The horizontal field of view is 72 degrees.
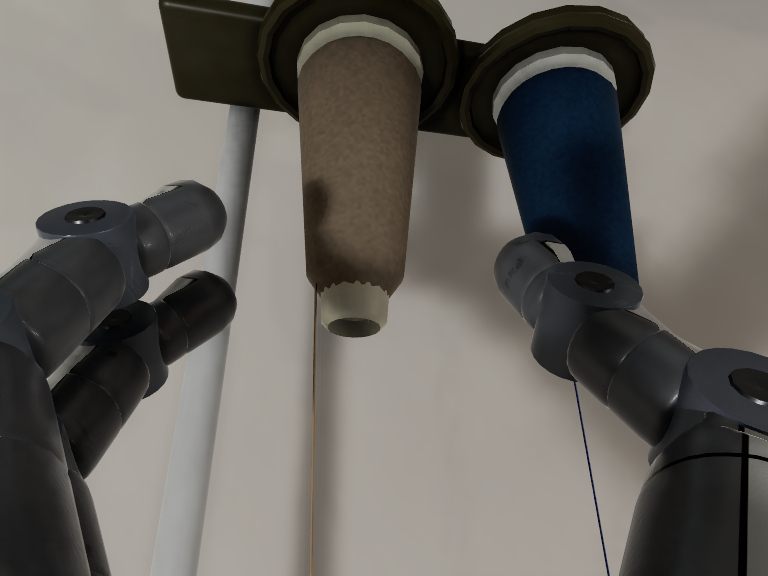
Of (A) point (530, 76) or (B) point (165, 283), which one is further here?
(B) point (165, 283)

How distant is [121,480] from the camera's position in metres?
0.246

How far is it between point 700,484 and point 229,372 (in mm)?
245

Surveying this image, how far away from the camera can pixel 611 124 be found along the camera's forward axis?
20.0cm

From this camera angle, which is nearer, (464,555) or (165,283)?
(464,555)

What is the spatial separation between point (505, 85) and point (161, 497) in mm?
239

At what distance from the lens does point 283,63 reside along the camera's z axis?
0.216 metres

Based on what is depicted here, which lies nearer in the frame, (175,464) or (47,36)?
(175,464)

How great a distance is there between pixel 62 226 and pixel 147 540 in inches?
7.74

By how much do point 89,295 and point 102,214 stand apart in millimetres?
19

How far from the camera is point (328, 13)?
19.6 centimetres

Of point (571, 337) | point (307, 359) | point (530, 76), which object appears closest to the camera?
point (571, 337)

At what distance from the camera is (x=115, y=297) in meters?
0.094

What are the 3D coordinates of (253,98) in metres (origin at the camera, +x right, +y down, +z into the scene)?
(-0.059, -0.086, 0.240)

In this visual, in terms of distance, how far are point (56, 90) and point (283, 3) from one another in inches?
8.84

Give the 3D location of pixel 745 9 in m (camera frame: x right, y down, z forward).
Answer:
(0.363, -0.280, 0.535)

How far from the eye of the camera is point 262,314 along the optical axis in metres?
0.295

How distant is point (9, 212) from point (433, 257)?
0.241 m

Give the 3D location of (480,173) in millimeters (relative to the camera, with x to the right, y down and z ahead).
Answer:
(67, -80, 371)

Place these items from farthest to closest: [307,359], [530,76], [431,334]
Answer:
[431,334] → [307,359] → [530,76]

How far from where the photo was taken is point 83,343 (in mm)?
103

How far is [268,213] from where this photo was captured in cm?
32.4

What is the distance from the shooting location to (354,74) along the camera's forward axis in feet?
0.610
